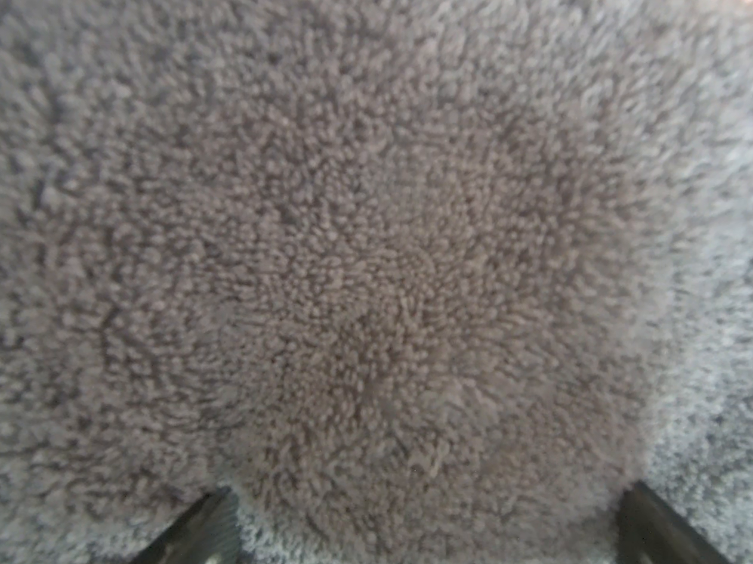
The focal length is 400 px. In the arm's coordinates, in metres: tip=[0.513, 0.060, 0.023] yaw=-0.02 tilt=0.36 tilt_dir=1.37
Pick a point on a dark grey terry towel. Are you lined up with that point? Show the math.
Dark grey terry towel: pixel (422, 235)
Spot straight below the gripper: (426, 502)
Offset right in the picture ≈ -0.001 m
Offset up in the picture ≈ 0.060 m
Picture right, in the arm's axes = (cos(yaw), sin(yaw)) = (cos(-0.02), sin(-0.02)) = (1.000, -0.020)
Picture up, in the arm's axes = (-sin(yaw), cos(yaw)) = (0.020, 1.000)
Move = offset right · picture right + offset up · picture up = -0.001 · (1.000, -0.020) + 0.060 · (0.020, 1.000) = (0.000, 0.060) m
Goal = tip + move = (0.513, 0.060) + (0.000, 0.060) = (0.513, 0.120) m
Distance to move = √(0.000² + 0.060²) = 0.060 m
Lined up (within 0.02 m)? 0.060 ≥ 0.02, so no
